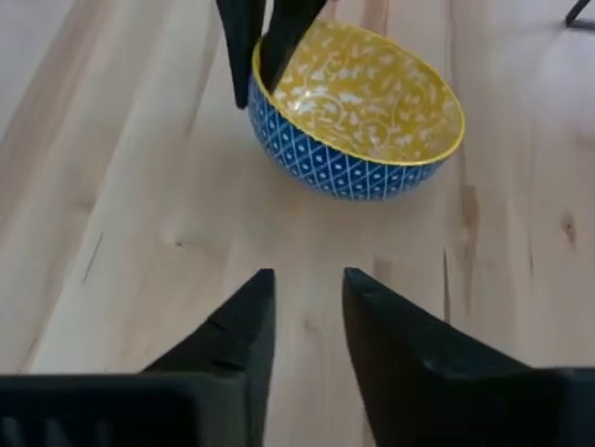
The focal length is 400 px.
Query: Does the spot at pixel 360,353 appear closer to the camera than the spot at pixel 181,299 in this picture? Reply YES or NO.
Result: YES
Query: Estimate the distance that separates the spot at pixel 44,113 and the blue-and-white bowl located at 356,112.
Result: 21.2 cm
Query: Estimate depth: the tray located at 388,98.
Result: No tray in view, so I can't say.
